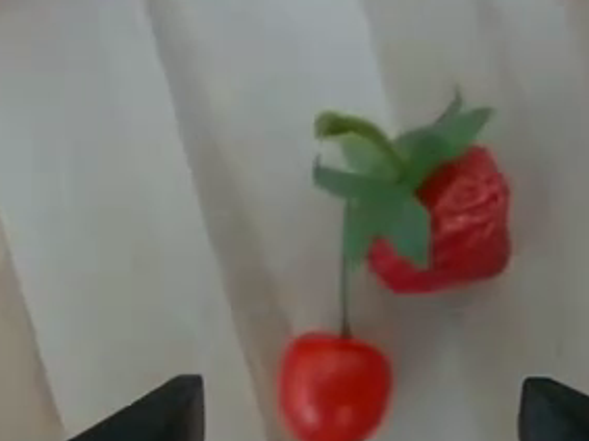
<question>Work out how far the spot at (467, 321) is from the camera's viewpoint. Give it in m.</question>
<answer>Depth: 0.151 m.</answer>
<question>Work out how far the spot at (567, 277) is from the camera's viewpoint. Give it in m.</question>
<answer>Depth: 0.152 m.</answer>
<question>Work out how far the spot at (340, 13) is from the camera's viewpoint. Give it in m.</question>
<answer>Depth: 0.154 m.</answer>
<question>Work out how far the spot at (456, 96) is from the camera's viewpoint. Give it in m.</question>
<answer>Depth: 0.153 m.</answer>
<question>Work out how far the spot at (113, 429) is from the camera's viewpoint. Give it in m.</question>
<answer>Depth: 0.082 m.</answer>
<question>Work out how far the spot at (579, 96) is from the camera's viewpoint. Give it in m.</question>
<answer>Depth: 0.154 m.</answer>
